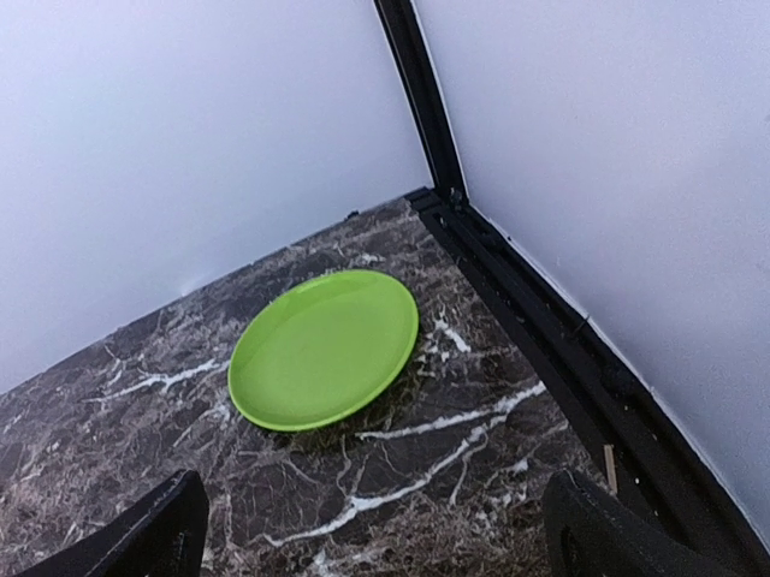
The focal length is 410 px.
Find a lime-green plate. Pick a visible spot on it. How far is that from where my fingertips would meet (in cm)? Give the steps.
Where the fingertips would meet: pixel (375, 498), depth ≈ 9.4 cm
Lime-green plate: pixel (325, 349), depth ≈ 30.0 cm
Forward = object depth - fingertip depth = 30.0 - 9.4 = 20.6 cm
Right of the fingertips ≈ -3.6 cm
Down from the fingertips ≈ -0.8 cm
Straight-line distance = √(forward² + right² + down²) = √(20.6² + (-3.6)² + (-0.8)²) = 20.9 cm
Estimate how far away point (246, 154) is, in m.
0.425
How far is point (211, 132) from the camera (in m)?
0.402
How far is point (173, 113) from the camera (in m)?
0.380
